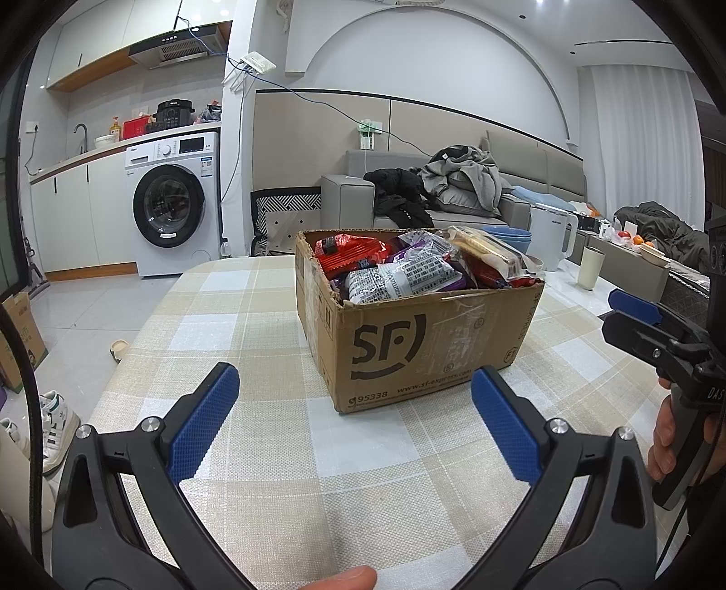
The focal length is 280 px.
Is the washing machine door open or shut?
The washing machine door is shut.

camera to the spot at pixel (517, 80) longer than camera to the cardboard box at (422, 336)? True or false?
true

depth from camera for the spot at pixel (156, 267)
1835 mm

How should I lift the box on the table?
Support it from underneath, keeping it level.

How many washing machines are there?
Just one.

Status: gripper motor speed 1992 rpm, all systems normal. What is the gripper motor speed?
The gripper motor speed is 1992 rpm.

